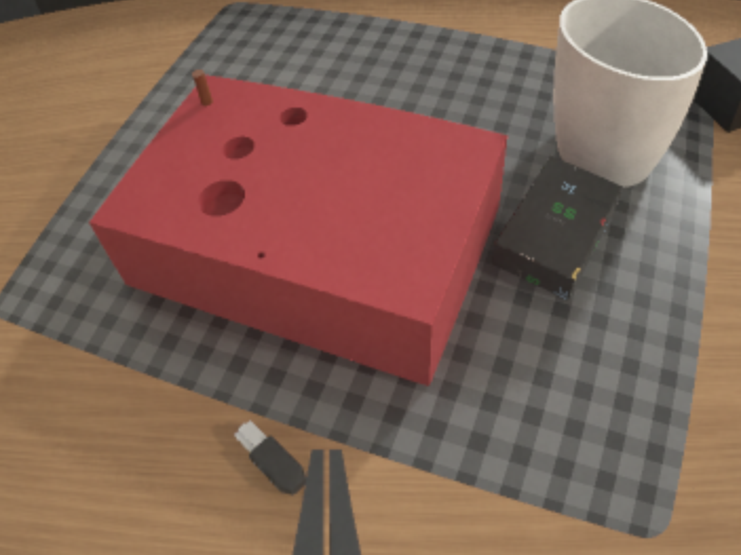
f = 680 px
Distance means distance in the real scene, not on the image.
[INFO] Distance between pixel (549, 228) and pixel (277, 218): 162 mm
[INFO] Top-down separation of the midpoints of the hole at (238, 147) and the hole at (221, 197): 40 mm
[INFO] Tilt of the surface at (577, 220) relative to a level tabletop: 0 deg
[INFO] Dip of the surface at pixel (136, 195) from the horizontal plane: 0 deg
